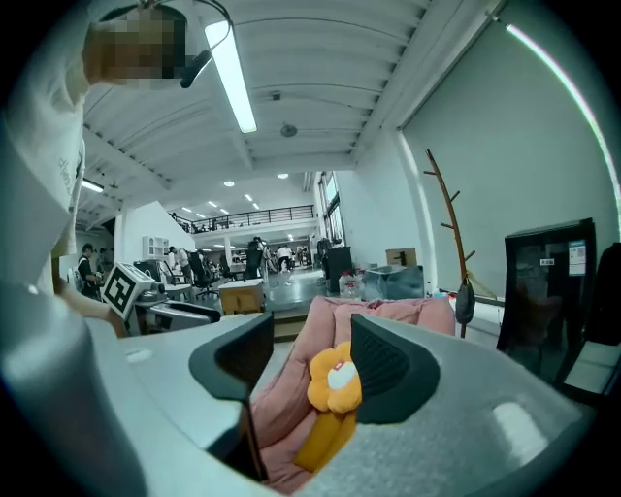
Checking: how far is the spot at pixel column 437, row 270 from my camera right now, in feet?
4.4

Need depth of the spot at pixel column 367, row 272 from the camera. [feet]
5.5

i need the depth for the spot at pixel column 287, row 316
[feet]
6.6

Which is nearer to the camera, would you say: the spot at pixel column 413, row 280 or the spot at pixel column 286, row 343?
spot at pixel column 413, row 280

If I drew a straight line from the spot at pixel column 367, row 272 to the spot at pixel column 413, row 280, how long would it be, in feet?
1.8

